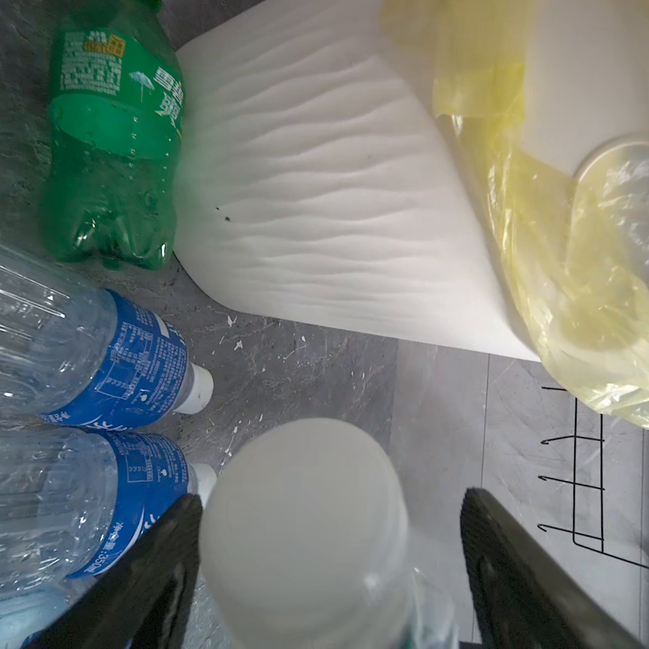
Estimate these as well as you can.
Measured from the gripper's fingertips, the closer of the yellow bag seen at x=640, y=363 and the green bottle is the yellow bag.
Since the yellow bag seen at x=640, y=363 won't move, the blue label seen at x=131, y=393 must go to the right in the image to meet it.
The green bottle is the target; the vertical direction the blue label needs to travel in the image is up.
